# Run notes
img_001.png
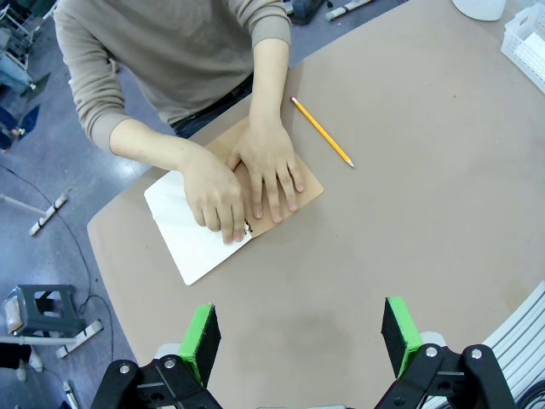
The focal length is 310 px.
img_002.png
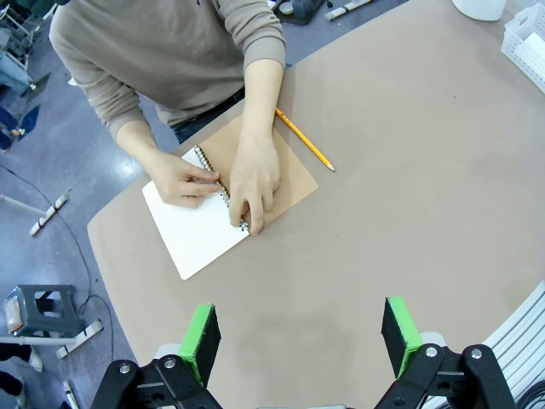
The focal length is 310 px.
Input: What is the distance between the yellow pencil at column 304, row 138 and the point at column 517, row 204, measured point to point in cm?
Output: About 38.2 cm
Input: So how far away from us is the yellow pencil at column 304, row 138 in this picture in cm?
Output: About 50.6 cm
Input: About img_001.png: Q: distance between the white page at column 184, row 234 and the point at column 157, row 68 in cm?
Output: About 35.6 cm
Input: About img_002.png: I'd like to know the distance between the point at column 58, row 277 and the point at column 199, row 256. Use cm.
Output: About 180.2 cm
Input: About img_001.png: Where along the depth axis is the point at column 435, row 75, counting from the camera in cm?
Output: About 48.8 cm
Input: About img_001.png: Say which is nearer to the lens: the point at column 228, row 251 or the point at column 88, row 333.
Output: The point at column 228, row 251
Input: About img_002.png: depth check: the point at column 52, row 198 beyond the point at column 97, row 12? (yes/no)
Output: Yes
